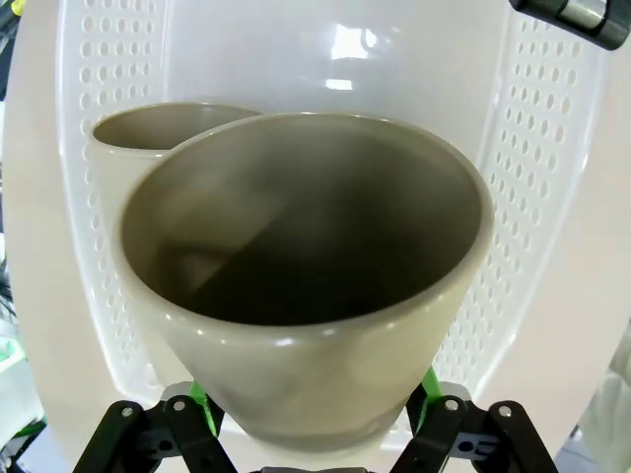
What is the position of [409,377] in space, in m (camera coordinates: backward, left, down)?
(-0.079, -0.022, 0.031)

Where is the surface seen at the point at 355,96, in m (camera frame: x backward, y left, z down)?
(-0.203, -0.023, -0.092)

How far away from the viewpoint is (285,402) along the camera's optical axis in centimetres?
7.1

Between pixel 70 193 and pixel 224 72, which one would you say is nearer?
pixel 70 193

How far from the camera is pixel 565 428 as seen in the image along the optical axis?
0.267 m

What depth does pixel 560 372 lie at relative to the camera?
24.8 centimetres

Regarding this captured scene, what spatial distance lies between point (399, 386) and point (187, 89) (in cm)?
21.5

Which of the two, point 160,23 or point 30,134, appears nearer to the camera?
point 160,23

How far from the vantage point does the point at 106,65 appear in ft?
0.430

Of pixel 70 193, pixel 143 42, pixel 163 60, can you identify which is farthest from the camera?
pixel 163 60

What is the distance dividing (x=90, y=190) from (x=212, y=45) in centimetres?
12.4

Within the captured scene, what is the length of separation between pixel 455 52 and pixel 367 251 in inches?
6.08

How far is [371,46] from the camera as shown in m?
0.193

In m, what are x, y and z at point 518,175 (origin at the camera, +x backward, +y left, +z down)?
(-0.142, -0.091, -0.033)

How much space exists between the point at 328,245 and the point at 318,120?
46 mm

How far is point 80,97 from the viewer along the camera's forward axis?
0.399ft

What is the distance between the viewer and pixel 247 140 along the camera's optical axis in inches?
4.36

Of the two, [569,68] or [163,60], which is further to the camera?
[163,60]

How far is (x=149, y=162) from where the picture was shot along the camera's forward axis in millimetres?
103

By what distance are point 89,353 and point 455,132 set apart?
0.353m

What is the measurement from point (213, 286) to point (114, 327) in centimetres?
10.4

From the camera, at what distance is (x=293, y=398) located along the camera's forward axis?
69mm

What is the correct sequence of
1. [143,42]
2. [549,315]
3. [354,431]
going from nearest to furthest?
[354,431] < [143,42] < [549,315]
